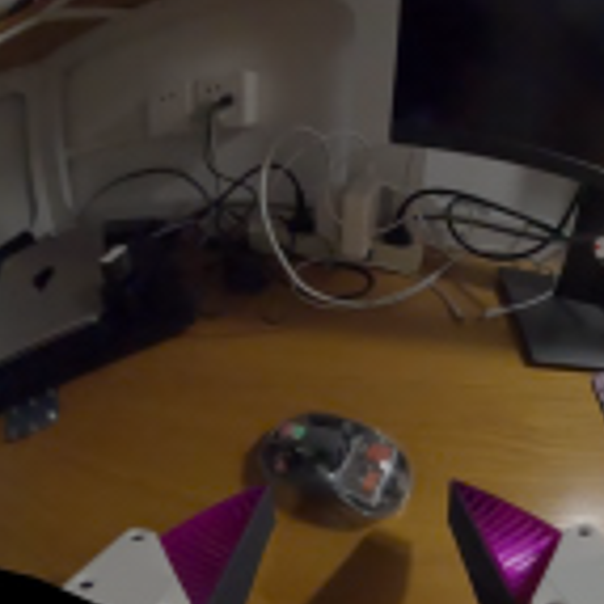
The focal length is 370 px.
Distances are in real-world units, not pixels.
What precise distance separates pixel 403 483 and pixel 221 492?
0.119 metres

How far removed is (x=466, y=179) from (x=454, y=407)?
0.372 metres

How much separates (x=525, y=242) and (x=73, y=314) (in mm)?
602

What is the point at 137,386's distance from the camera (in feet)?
1.001

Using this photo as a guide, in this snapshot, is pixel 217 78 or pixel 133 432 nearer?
pixel 133 432

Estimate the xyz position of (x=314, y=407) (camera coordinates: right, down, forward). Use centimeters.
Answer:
(0.9, 8.1, 27.9)

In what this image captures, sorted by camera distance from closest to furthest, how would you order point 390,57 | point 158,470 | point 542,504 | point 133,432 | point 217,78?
point 542,504 → point 158,470 → point 133,432 → point 390,57 → point 217,78

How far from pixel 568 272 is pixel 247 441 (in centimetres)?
40.1

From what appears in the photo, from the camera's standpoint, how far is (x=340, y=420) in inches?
8.94

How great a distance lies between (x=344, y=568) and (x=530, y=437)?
0.176m

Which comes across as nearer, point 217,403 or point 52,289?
point 217,403

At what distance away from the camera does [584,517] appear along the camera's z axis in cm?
16.6

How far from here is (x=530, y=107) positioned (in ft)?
0.691

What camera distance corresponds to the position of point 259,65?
0.463 meters

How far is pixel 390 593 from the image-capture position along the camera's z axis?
0.153m

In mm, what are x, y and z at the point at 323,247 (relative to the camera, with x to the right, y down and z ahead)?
(25, -71, 469)

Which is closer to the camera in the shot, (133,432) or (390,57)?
(133,432)

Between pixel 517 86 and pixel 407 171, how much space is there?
0.927ft

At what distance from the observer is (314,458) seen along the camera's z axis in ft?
0.681

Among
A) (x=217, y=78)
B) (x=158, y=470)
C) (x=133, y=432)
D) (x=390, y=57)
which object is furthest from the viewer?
(x=217, y=78)

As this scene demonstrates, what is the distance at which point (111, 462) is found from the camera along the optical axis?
236 millimetres

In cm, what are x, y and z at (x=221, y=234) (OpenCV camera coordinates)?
(-12.2, -10.2, 54.1)

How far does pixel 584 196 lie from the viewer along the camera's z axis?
31.4 centimetres
